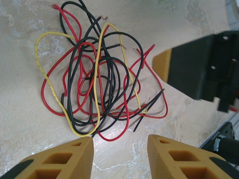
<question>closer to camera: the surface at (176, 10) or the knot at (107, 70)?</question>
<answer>knot at (107, 70)</answer>
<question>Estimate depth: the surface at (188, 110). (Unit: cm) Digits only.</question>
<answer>35.5</answer>
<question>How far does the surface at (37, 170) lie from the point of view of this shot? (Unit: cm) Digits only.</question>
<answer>5.8</answer>
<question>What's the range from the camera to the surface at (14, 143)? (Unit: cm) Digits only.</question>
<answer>17.4</answer>
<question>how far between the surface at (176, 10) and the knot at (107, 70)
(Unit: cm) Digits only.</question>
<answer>25.6</answer>
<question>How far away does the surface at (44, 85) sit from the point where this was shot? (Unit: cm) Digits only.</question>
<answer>19.1</answer>
